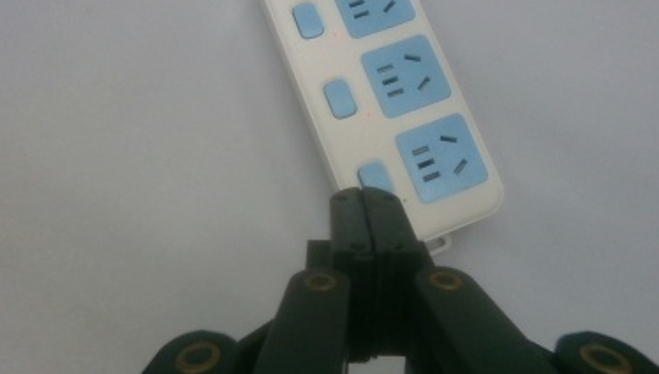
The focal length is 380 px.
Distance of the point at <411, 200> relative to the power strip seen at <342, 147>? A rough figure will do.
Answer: 38 mm
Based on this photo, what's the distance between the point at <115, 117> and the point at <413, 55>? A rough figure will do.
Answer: 155 mm
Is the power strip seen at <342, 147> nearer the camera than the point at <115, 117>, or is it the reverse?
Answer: The power strip seen at <342, 147>
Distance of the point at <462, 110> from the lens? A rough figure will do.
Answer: 177 mm
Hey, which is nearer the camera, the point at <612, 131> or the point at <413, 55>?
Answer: The point at <413, 55>
